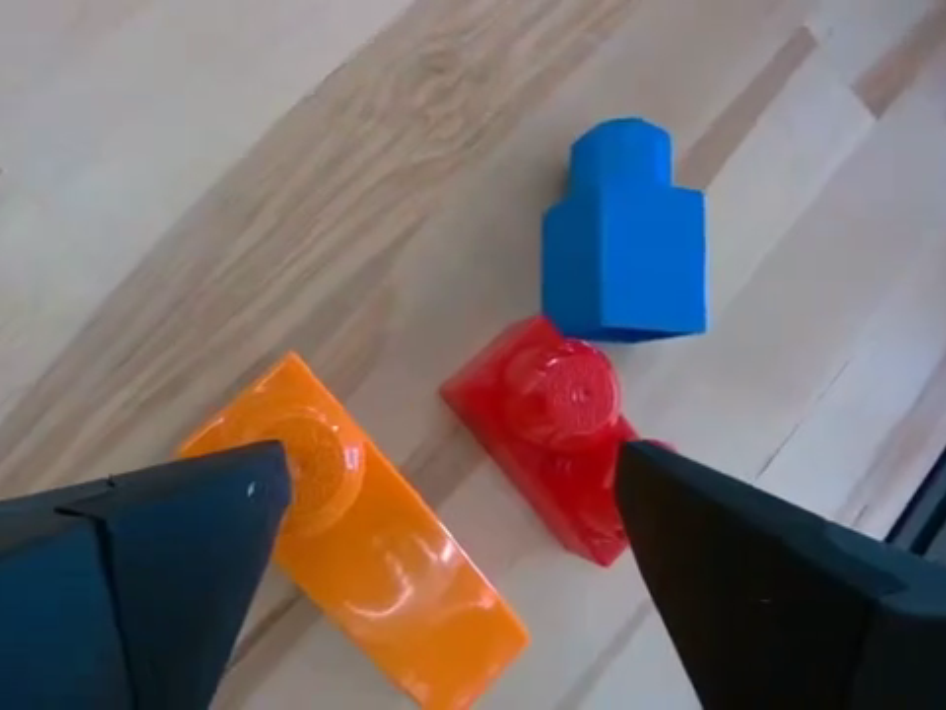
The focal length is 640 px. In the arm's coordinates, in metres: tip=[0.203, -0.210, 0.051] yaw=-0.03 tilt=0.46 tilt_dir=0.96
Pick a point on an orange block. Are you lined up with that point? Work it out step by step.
Orange block: pixel (357, 523)
Spot straight below the gripper: (359, 440)
Gap right in the picture ≈ -0.008 m
Gap up in the picture ≈ -0.014 m
Picture right, in the arm's axes = (cos(yaw), sin(yaw)) = (cos(-0.03), sin(-0.03)) = (1.000, -0.030)
Picture up, in the arm's axes = (-sin(yaw), cos(yaw)) = (0.030, 1.000)
Move = gap right × picture right + gap up × picture up = -0.008 × (1.000, -0.030) + (-0.014) × (0.030, 1.000) = (-0.008, -0.014) m
Goal = tip + move = (0.203, -0.210) + (-0.008, -0.014) = (0.195, -0.224) m
Distance to move = √((-0.008)² + (-0.014)²) = 0.016 m
Lined up (within 0.02 m)? 0.016 < 0.02, so yes
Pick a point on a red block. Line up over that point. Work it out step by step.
Red block: pixel (556, 438)
Spot straight below the gripper: (359, 440)
Gap right in the picture ≈ 0.041 m
Gap up in the picture ≈ 0.002 m
Picture right, in the arm's axes = (cos(yaw), sin(yaw)) = (cos(-0.03), sin(-0.03)) = (1.000, -0.030)
Picture up, in the arm's axes = (-sin(yaw), cos(yaw)) = (0.030, 1.000)
Move = gap right × picture right + gap up × picture up = 0.041 × (1.000, -0.030) + 0.002 × (0.030, 1.000) = (0.041, 0.001) m
Goal = tip + move = (0.203, -0.210) + (0.041, 0.001) = (0.244, -0.209) m
Distance to move = √(0.041² + 0.001²) = 0.041 m
Already lined up (within 0.02 m)? 0.041 ≥ 0.02, so no
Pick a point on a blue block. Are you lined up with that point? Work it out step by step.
Blue block: pixel (625, 235)
Spot straight below the gripper: (359, 440)
Gap right in the picture ≈ 0.060 m
Gap up in the picture ≈ 0.052 m
Picture right, in the arm's axes = (cos(yaw), sin(yaw)) = (cos(-0.03), sin(-0.03)) = (1.000, -0.030)
Picture up, in the arm's axes = (-sin(yaw), cos(yaw)) = (0.030, 1.000)
Move = gap right × picture right + gap up × picture up = 0.060 × (1.000, -0.030) + 0.052 × (0.030, 1.000) = (0.062, 0.050) m
Goal = tip + move = (0.203, -0.210) + (0.062, 0.050) = (0.265, -0.160) m
Distance to move = √(0.062² + 0.050²) = 0.080 m
Lined up (within 0.02 m)? 0.080 ≥ 0.02, so no
